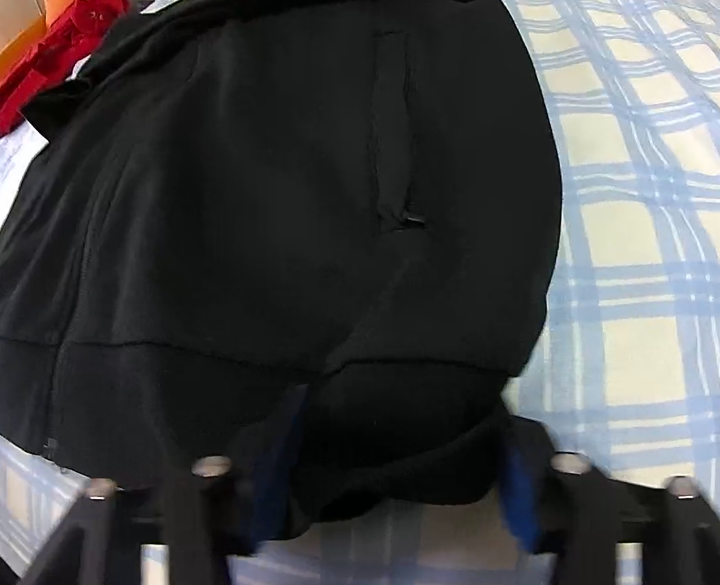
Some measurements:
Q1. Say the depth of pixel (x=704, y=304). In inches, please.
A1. 4.1 inches

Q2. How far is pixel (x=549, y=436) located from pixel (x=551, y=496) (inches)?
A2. 0.8 inches

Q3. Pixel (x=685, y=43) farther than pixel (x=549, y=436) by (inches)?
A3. 3.2 inches

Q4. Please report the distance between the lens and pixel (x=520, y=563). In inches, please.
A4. 3.5 inches

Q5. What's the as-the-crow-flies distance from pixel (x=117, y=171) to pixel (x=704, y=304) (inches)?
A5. 11.7 inches

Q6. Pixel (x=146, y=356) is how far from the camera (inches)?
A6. 5.1 inches

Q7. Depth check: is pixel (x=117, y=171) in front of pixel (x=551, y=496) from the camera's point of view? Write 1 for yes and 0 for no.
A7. 0

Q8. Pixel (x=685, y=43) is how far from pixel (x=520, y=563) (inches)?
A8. 12.5 inches

